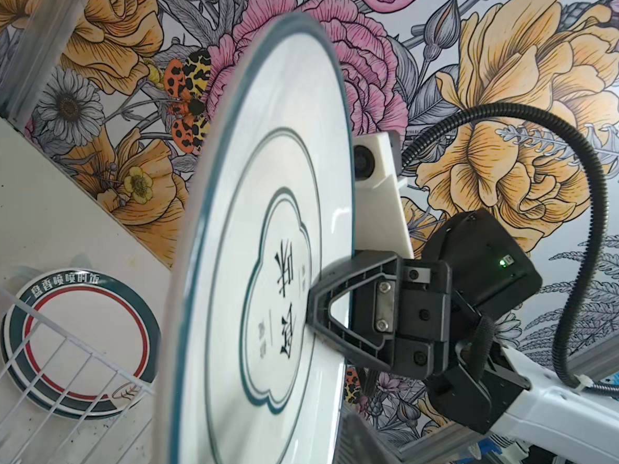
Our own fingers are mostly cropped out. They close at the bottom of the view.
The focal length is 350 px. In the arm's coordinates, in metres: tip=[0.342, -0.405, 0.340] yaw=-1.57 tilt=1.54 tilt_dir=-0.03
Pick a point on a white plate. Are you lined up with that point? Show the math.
White plate: at (249, 392)
Going straight down, the gripper lands at: (243, 462)
Error right in the picture ~ -0.008 m
Error up in the picture ~ 0.010 m
Picture right, in the arm's axes = (cos(yaw), sin(yaw)) = (cos(-1.57), sin(-1.57)) = (0.001, -1.000)
Picture up, in the arm's axes = (-sin(yaw), cos(yaw)) = (1.000, 0.001)
Move = error right * picture right + error up * picture up = -0.008 * (0.001, -1.000) + 0.010 * (1.000, 0.001) = (0.010, 0.008) m
New position = tip + move = (0.342, -0.405) + (0.010, 0.008) = (0.352, -0.397) m
Distance to move = sqrt(0.010**2 + 0.008**2) = 0.013 m
Lined up (within 0.02 m)? 0.013 < 0.02, so yes
